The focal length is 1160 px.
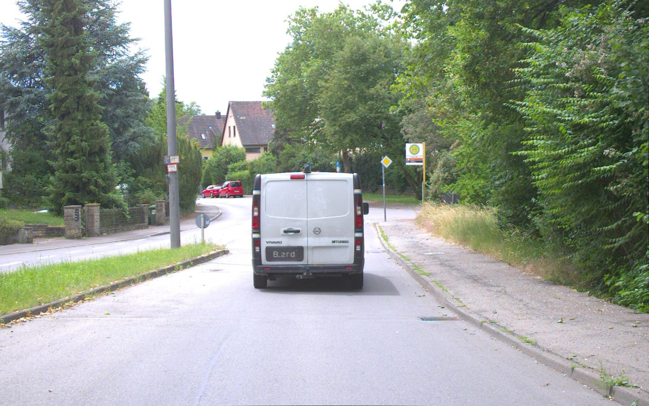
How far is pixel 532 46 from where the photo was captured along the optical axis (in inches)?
709

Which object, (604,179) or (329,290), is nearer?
(604,179)

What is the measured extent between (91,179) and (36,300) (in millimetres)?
38403

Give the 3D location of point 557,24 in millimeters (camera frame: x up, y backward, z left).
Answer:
(2828, -18933, -3839)

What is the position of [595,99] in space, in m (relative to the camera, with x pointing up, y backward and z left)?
(1.33, -15.59, -3.68)

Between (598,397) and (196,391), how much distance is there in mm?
3050

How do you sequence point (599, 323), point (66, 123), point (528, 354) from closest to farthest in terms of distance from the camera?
point (528, 354), point (599, 323), point (66, 123)

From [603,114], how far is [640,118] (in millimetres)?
647

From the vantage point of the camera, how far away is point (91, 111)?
52.9 metres

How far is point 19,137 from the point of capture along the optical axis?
64412 mm

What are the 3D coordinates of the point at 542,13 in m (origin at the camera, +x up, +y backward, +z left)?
(2.97, -18.68, -3.55)

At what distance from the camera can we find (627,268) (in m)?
17.9

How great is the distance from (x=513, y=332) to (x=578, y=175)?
4016mm

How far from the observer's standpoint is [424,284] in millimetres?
20942

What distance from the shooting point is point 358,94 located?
77.8 m

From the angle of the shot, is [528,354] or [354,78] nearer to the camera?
[528,354]

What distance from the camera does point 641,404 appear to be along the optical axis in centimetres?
793

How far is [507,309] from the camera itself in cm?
1524

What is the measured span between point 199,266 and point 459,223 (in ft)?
36.0

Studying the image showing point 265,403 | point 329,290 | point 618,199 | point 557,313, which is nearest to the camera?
point 265,403

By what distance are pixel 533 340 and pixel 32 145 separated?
56323mm

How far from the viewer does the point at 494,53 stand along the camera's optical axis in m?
18.9

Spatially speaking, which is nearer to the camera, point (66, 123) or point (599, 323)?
point (599, 323)
